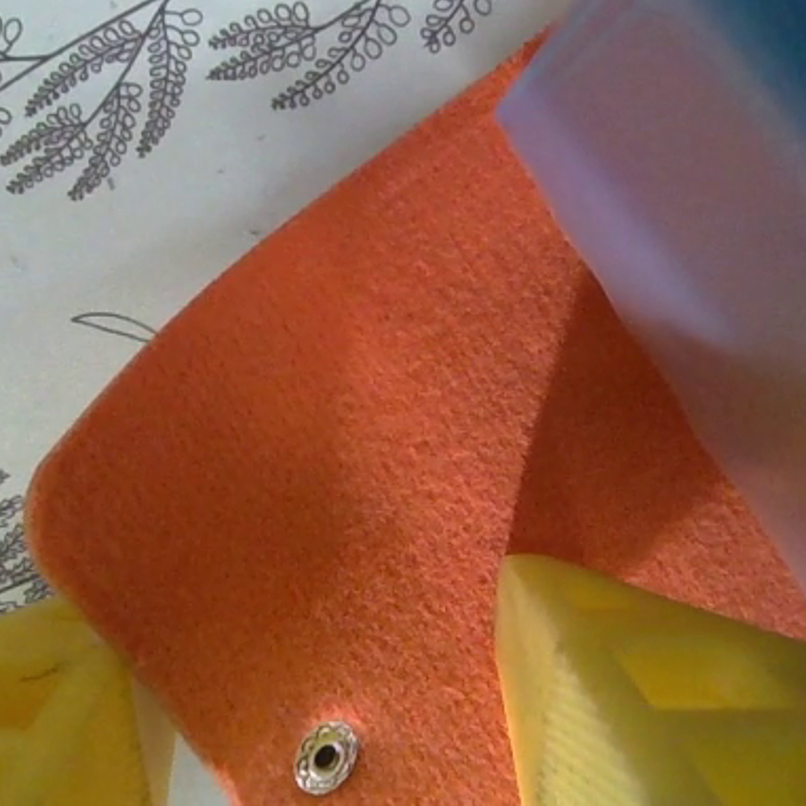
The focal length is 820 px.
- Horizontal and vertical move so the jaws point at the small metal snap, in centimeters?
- 0.2cm to the left and 1.0cm down
